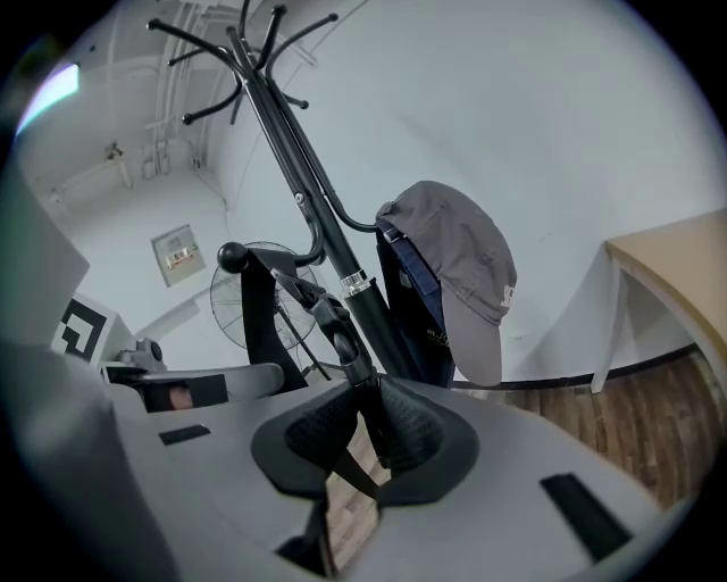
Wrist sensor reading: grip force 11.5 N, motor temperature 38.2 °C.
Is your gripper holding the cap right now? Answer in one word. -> No
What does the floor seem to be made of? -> Wood or wood-look planks
Along the viewing direction, how far away is the spot at (339, 331)? -> Around 10.3 centimeters.
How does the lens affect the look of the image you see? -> The wide fisheye lens bends straight lines and leaves dark, rounded corners.
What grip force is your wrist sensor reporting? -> The reported grip force is 11.5 N.
I'm trying to tell which is farther from the camera, the spot at pixel (353, 239) or the grey cap at (460, 268). -> The farther one is the spot at pixel (353, 239).
